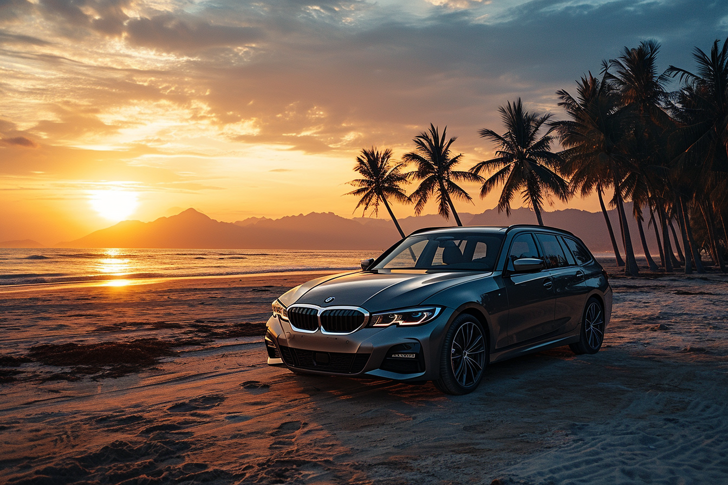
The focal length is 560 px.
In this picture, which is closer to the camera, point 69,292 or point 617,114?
point 69,292

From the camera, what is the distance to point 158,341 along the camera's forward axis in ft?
28.1

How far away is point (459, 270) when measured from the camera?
5.95 m

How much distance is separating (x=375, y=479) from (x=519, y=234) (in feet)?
13.1

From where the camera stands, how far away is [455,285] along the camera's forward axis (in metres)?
5.29

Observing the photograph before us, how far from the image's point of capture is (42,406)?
500 centimetres

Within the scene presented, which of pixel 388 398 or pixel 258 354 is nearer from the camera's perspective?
pixel 388 398

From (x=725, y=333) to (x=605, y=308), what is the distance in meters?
2.53

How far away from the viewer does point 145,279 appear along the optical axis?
99.3 ft

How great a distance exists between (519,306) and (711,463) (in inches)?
101

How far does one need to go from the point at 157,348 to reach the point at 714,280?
2317 centimetres

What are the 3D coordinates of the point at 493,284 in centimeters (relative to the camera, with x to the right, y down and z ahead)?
(132, 43, 568)

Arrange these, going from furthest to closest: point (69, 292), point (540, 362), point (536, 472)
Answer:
point (69, 292) > point (540, 362) > point (536, 472)

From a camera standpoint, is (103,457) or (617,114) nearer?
(103,457)

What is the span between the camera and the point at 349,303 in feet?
16.6

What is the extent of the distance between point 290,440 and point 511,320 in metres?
2.77

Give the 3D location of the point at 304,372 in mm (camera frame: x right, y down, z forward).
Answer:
(-559, 1216, 5227)

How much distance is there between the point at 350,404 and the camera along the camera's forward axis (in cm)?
499

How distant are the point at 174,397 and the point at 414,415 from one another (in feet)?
7.50

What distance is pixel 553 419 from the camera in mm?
4473

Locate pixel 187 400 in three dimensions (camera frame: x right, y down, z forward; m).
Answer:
(-1.62, 1.46, 5.15)

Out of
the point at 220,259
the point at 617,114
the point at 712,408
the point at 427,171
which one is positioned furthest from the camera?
the point at 220,259

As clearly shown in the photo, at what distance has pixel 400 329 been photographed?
4863 mm
